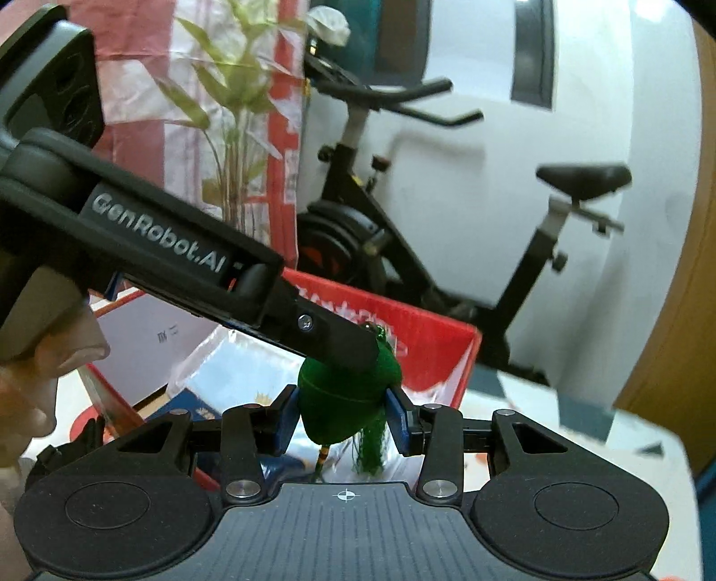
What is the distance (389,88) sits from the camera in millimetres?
1075

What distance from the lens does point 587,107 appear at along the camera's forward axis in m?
0.652

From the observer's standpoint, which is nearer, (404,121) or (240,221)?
(240,221)

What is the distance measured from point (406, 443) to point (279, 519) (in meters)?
0.057

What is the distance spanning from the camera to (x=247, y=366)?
0.324 metres

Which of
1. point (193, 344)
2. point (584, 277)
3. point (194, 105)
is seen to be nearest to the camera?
point (193, 344)

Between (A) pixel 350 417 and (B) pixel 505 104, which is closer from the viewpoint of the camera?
(A) pixel 350 417

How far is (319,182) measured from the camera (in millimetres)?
1001

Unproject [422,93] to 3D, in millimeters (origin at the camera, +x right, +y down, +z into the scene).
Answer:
(152, -409, 513)

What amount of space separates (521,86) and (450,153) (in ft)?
1.312

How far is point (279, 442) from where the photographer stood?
94 mm

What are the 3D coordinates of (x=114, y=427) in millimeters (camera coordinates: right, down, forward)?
(-189, 96, 219)

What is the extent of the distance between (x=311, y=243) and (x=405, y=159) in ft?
1.448

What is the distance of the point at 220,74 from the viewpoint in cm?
52.2

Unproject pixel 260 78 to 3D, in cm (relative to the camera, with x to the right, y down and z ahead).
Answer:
(-18.3, -52.7, 60.2)

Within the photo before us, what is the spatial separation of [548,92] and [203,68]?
106.4cm

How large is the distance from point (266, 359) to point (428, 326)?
162 mm

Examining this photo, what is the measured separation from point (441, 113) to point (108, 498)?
117.2 centimetres

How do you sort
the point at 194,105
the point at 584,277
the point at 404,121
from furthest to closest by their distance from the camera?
1. the point at 404,121
2. the point at 584,277
3. the point at 194,105

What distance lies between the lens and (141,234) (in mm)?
70

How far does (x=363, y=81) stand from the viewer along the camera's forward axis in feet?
3.750

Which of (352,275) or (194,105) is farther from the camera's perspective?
(352,275)

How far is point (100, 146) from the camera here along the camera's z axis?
391mm
